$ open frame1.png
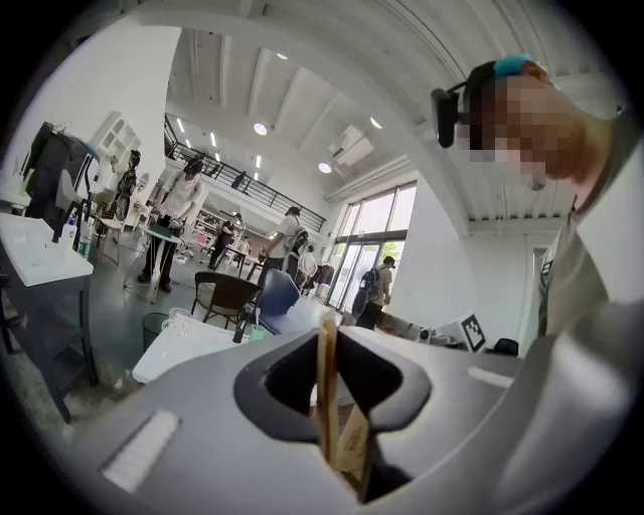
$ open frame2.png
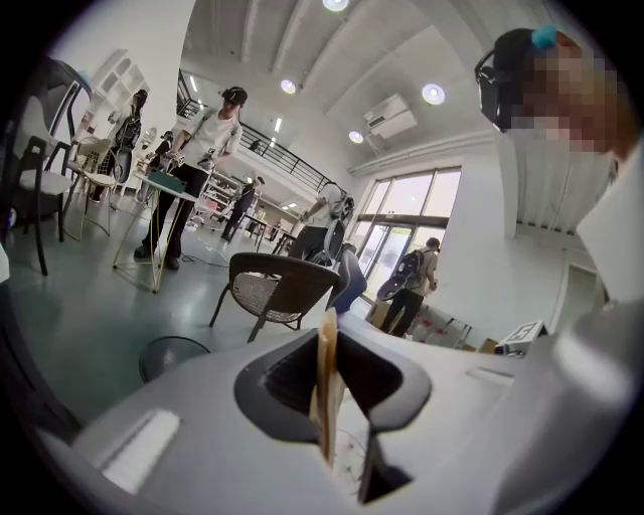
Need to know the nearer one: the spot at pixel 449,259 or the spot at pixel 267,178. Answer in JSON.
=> {"result": "spot at pixel 449,259"}
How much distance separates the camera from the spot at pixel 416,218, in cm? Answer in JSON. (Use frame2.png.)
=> {"result_cm": 347}
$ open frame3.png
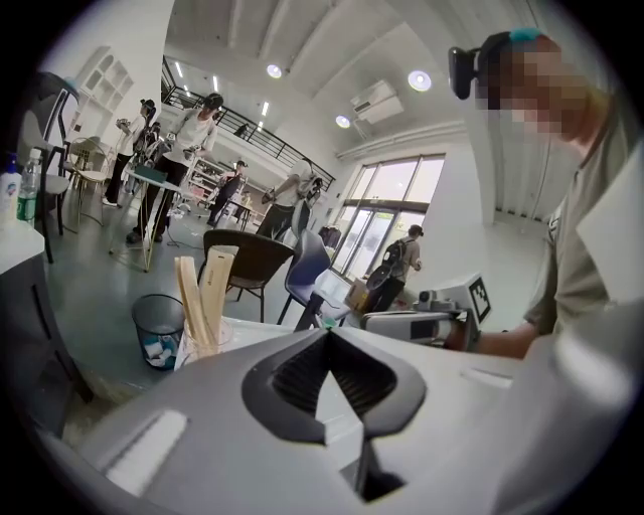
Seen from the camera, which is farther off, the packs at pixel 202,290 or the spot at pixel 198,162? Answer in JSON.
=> {"result": "spot at pixel 198,162"}
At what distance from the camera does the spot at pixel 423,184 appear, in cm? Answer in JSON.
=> {"result_cm": 320}
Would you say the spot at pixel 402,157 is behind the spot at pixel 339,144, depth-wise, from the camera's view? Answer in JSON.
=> {"result": false}
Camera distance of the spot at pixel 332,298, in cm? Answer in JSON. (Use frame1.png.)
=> {"result_cm": 493}
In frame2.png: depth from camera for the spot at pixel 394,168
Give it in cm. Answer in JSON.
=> {"result_cm": 431}
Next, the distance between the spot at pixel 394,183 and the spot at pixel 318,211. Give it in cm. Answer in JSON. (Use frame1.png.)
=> {"result_cm": 340}
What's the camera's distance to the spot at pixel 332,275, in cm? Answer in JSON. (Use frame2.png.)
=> {"result_cm": 66}
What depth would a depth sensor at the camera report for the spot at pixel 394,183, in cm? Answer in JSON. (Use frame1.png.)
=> {"result_cm": 416}
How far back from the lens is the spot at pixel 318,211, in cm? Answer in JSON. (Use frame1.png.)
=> {"result_cm": 653}
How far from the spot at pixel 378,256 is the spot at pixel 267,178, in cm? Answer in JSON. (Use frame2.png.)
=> {"result_cm": 444}
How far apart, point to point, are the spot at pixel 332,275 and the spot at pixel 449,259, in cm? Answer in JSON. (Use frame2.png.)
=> {"result_cm": 282}
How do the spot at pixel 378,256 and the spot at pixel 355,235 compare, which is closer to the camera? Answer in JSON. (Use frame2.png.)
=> {"result": "spot at pixel 378,256"}
